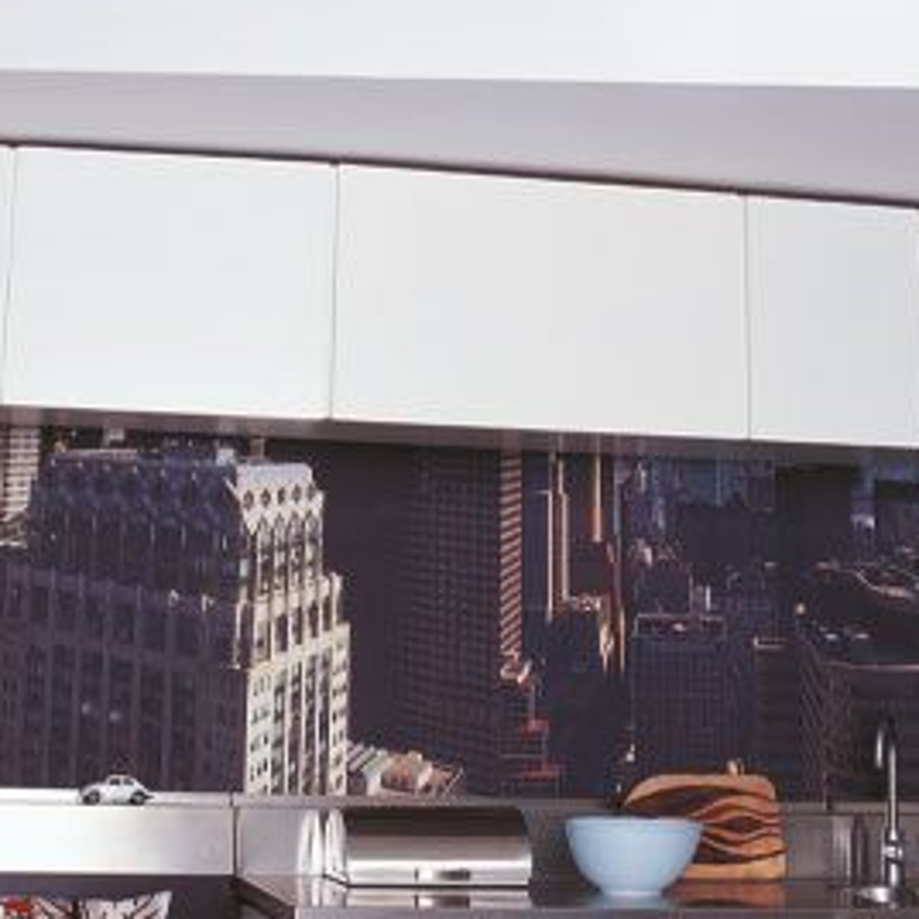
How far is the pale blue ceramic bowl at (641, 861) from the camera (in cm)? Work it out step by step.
Edge pixels: (565, 840), (700, 840)
True size ≈ 26.8 cm
Size in pixels = 700 - 565 = 135 px
Focal length ≈ 1930 px
Distance from the camera = focal length * true size / size in pixels = 1930 * 26.8 / 135 = 383.1 cm
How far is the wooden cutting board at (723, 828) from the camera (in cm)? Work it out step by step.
Edge pixels: (619, 810), (781, 810)
True size ≈ 34.2 cm
Size in pixels = 781 - 619 = 162 px
Distance from the camera = focal length * true size / size in pixels = 1930 * 34.2 / 162 = 407.4 cm
